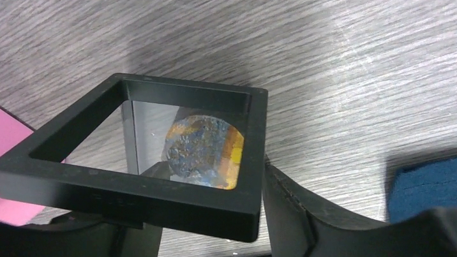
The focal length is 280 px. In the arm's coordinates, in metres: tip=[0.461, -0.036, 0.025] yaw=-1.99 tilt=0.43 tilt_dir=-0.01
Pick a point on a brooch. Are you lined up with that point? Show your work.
Brooch: at (204, 149)
Spot straight below the gripper: (215, 162)
Error right in the picture ≈ 0.000 m
Error up in the picture ≈ 0.026 m
Picture right, in the arm's axes = (cos(yaw), sin(yaw)) = (cos(-1.99), sin(-1.99)) = (-0.407, -0.913)
Picture up, in the arm's axes = (-sin(yaw), cos(yaw)) = (0.913, -0.407)
Move = error right × picture right + error up × picture up = 0.000 × (-0.407, -0.913) + 0.026 × (0.913, -0.407) = (0.024, -0.011) m
New position = tip + move = (0.461, -0.036) + (0.024, -0.011) = (0.485, -0.047) m
Distance to move = √(0.024² + (-0.011)²) = 0.026 m
Lined up (within 0.02 m)? 0.026 ≥ 0.02, so no
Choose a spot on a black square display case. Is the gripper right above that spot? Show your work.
Black square display case: at (141, 198)
Spot straight below the gripper: (215, 162)
Error right in the picture ≈ -0.004 m
Error up in the picture ≈ 0.039 m (as if seen from straight overhead; perspective puts the point's pixel below the landing spot)
Picture right, in the arm's axes = (cos(yaw), sin(yaw)) = (cos(-1.99), sin(-1.99)) = (-0.407, -0.913)
Picture up, in the arm's axes = (-sin(yaw), cos(yaw)) = (0.913, -0.407)
Move = error right × picture right + error up × picture up = -0.004 × (-0.407, -0.913) + 0.039 × (0.913, -0.407) = (0.037, -0.012) m
New position = tip + move = (0.461, -0.036) + (0.037, -0.012) = (0.498, -0.048) m
Distance to move = √(0.037² + (-0.012)²) = 0.039 m
Lined up (within 0.02 m)? 0.039 ≥ 0.02, so no
